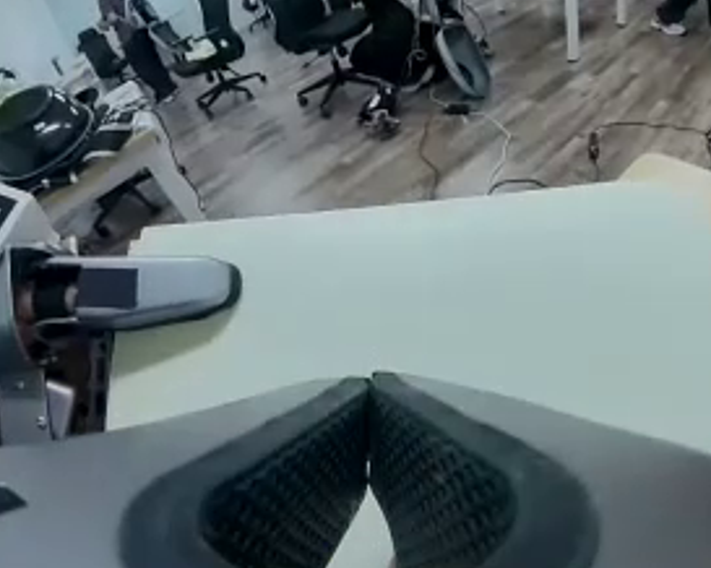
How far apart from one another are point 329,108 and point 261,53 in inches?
88.62

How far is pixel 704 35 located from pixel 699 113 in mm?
1010

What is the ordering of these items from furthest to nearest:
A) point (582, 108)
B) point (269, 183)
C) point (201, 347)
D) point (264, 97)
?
point (264, 97), point (269, 183), point (582, 108), point (201, 347)

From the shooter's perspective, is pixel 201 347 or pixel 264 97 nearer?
pixel 201 347

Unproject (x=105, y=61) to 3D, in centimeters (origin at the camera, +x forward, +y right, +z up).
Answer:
(429.1, -350.9, 282.8)

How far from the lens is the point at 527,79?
1854 millimetres

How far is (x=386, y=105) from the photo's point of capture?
1921mm

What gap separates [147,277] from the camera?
0.606 ft

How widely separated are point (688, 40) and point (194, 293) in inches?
112.48

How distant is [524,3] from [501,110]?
76.20 inches

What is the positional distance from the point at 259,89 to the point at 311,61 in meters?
0.559

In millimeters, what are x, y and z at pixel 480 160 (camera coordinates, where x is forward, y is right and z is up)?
(1560, 536, 511)

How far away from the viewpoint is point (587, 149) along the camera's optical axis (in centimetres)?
138.8

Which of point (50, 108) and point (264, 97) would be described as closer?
point (50, 108)

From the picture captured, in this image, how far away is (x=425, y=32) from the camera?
1761 millimetres

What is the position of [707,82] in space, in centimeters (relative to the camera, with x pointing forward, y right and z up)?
(134.9, 175.9, 88.5)

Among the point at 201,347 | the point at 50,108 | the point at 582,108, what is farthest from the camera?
the point at 582,108

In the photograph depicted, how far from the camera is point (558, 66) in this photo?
72.21 inches

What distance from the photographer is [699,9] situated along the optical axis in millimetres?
1748

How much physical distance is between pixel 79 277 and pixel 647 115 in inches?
78.45

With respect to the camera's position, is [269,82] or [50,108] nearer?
[50,108]

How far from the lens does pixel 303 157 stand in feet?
6.728

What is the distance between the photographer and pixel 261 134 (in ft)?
7.911
